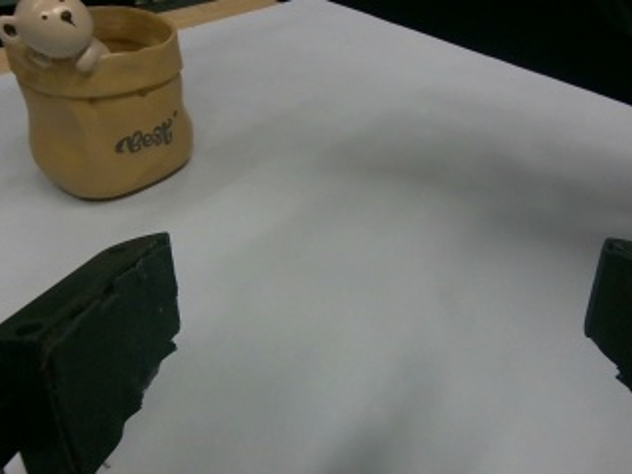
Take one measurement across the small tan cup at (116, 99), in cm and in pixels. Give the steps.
True size ≈ 7.6 cm
Opposite edges: (30, 121), (181, 83)
Size in pixels = √((181 − 30)² + (121 − 83)²) = 156 px
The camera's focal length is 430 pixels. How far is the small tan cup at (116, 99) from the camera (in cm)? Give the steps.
Distance from the camera = focal length × true size / size in pixels = 430 × 7.6 / 156 = 20.9 cm
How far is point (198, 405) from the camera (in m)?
0.164
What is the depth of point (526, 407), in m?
0.182
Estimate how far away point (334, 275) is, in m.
0.221
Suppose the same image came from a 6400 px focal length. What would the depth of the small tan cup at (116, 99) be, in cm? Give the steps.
Distance from the camera = focal length × true size / size in pixels = 6400 × 7.6 / 156 = 311.8 cm
